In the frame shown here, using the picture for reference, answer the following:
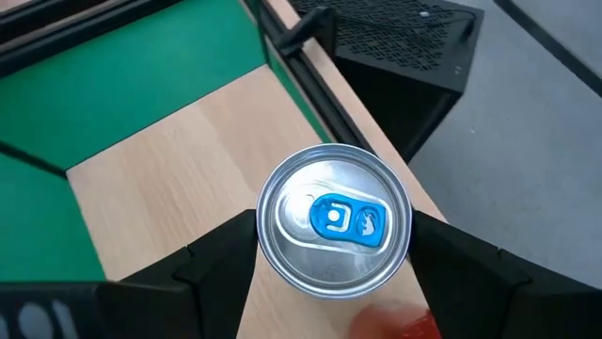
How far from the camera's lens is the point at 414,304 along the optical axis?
205 mm

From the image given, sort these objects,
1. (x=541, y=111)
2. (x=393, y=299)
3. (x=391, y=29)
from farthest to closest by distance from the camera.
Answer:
(x=541, y=111), (x=391, y=29), (x=393, y=299)

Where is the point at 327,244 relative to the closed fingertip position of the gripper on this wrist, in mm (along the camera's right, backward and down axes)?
(-3, 11, 5)

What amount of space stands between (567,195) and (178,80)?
1.369m

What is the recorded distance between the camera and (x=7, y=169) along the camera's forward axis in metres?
0.305

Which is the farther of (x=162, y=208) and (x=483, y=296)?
(x=162, y=208)

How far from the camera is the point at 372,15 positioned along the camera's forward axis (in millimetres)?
713

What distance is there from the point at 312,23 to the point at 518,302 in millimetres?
325

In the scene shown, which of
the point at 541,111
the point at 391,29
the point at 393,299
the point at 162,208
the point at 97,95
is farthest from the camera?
the point at 541,111

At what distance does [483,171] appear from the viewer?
1150mm

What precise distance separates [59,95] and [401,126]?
709 mm

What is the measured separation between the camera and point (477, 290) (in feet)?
0.224

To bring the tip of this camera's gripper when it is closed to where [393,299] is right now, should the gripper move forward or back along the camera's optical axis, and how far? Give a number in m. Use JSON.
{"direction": "forward", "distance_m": 0.098}

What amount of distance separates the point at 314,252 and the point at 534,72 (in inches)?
64.37

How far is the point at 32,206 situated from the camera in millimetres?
292

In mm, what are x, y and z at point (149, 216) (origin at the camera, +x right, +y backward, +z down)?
(-122, -238, 36)

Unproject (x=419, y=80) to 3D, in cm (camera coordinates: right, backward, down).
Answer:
(24.9, -65.2, -19.4)

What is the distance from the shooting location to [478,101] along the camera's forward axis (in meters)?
1.262

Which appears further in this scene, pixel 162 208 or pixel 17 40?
pixel 17 40

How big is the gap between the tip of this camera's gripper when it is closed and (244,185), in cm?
14.7

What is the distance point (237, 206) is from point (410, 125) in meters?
0.656

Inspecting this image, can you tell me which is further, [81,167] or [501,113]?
[501,113]

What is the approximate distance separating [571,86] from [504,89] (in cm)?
28.5

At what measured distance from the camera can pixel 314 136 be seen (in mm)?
256

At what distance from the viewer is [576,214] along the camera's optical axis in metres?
1.085

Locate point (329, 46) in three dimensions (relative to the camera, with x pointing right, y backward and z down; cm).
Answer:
(3.1, -36.3, -14.9)

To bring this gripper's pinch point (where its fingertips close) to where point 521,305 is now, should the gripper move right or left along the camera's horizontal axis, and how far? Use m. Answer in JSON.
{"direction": "right", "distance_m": 0.030}
